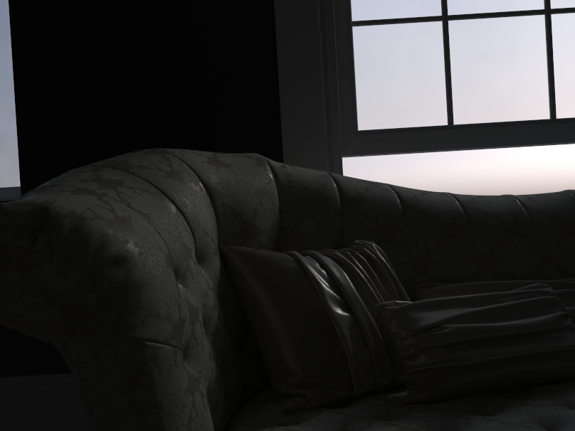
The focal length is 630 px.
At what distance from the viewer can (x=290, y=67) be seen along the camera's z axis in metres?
2.58

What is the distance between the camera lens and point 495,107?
2.66 metres

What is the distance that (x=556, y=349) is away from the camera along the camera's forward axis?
1.49m

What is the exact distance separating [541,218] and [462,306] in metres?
0.63

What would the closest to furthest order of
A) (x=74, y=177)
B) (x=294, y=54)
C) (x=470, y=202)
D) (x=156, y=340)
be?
1. (x=156, y=340)
2. (x=74, y=177)
3. (x=470, y=202)
4. (x=294, y=54)

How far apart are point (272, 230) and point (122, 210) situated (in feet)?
2.29

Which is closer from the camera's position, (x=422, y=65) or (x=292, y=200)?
(x=292, y=200)

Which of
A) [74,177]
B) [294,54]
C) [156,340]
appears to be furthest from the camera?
[294,54]

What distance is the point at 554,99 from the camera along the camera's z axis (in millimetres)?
2643

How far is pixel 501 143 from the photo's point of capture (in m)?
2.62

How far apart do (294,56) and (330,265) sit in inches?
46.9

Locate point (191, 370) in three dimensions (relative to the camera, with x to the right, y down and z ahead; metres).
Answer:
(-0.19, 0.30, 1.21)

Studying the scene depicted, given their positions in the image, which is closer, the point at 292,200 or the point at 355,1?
the point at 292,200

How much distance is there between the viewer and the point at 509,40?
267 centimetres

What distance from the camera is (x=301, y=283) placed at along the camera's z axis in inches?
62.7

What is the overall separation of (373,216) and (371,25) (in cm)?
106

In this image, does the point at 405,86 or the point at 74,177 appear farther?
the point at 405,86

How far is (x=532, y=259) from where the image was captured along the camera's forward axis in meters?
1.96

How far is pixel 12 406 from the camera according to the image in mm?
2672

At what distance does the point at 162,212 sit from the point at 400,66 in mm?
1594

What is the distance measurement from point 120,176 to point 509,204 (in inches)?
50.8

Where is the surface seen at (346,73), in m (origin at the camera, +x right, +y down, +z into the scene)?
(0.25, -0.59, 2.65)

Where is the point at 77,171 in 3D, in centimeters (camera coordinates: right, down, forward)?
(-47, -10, 144)
